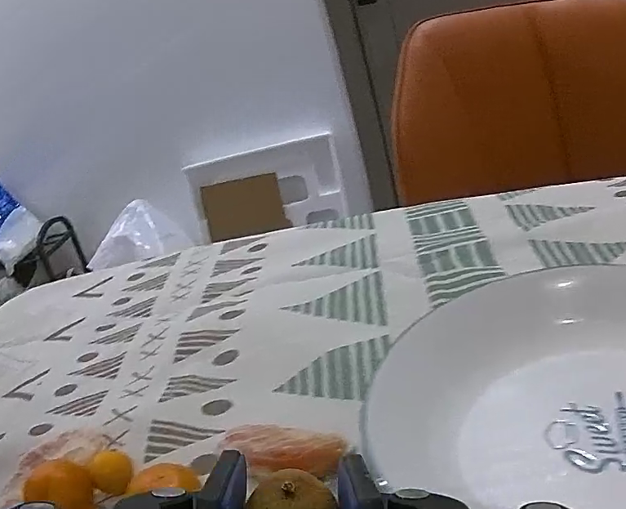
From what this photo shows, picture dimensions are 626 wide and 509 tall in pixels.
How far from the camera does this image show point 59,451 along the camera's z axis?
1.055ft

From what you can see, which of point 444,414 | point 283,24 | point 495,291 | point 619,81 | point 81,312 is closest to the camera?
point 444,414

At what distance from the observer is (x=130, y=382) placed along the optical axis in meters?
0.40

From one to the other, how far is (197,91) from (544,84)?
1217 mm

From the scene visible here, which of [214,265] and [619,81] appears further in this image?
[619,81]

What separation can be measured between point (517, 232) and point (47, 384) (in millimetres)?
375

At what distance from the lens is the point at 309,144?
1760 millimetres

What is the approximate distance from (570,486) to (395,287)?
0.21m

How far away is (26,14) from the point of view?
5.531 feet

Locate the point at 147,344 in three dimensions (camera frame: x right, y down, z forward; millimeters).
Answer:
(-122, 65, 436)

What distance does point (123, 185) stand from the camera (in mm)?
1900

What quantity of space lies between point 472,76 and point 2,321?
622 mm

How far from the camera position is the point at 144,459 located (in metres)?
0.32

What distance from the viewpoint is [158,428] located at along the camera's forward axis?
34.0cm

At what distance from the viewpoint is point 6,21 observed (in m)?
1.70

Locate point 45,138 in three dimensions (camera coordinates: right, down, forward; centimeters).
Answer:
(-87.6, -40.0, 185.7)

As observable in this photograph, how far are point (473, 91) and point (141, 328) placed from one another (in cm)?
50.2

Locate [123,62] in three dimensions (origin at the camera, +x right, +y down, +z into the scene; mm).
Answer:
(-567, -594, 1732)

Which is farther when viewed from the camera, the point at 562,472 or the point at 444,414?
the point at 444,414

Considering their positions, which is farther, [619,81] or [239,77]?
[239,77]

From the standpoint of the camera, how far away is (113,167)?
6.160ft

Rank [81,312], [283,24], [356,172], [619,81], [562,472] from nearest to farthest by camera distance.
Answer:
[562,472] → [81,312] → [619,81] → [283,24] → [356,172]

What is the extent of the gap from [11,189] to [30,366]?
1.73 meters
